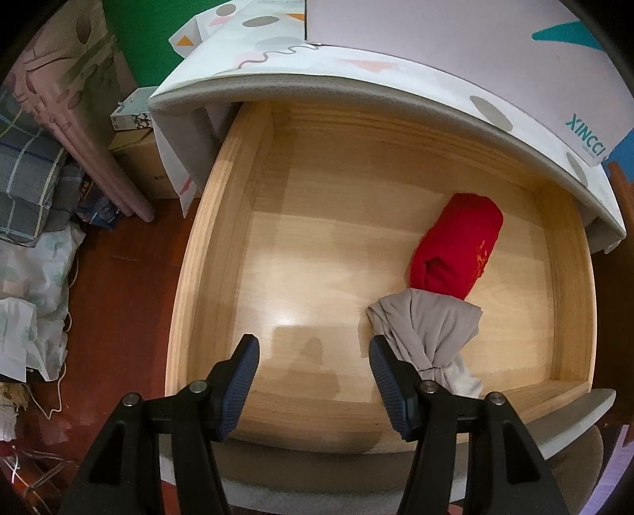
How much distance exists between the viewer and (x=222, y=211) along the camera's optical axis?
6.27 inches

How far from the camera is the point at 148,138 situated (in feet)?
1.237

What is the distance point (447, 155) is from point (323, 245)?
0.684ft

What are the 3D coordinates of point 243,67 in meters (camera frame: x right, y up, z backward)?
(-0.039, 0.112, -0.095)

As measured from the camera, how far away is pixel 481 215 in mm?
190

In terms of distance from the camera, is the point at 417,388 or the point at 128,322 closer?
the point at 417,388

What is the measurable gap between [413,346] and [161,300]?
59.4cm

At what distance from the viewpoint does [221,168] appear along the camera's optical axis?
0.156 metres

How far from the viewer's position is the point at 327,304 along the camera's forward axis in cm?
20.8

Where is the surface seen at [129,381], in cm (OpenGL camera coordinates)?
(-50.2, -29.8, -47.4)

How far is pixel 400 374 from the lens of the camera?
3.15 inches

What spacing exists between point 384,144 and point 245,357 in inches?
10.75

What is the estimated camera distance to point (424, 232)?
0.228 m

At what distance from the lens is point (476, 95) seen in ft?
0.323

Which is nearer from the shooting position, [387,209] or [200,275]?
[200,275]

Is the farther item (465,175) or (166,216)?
(166,216)

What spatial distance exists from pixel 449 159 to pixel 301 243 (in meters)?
0.223
